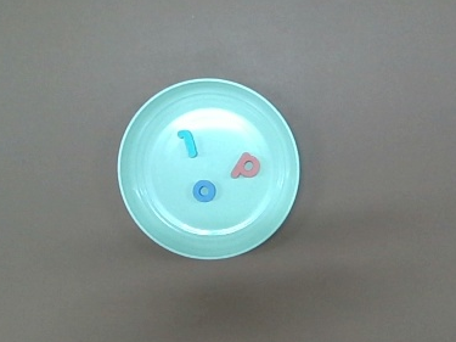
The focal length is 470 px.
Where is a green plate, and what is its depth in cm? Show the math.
Position in the image: (209, 161)
Opposite edges: (118, 169), (299, 169)
Span in pixels = 299 − 118 = 181 px
Physical span ≈ 19.7 cm
Distance = focal length × physical span ÷ span in pixels = 470 × 19.7 ÷ 181 = 51.2 cm
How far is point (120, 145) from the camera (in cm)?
50.6
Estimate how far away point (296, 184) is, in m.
0.515
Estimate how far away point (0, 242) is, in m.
0.540
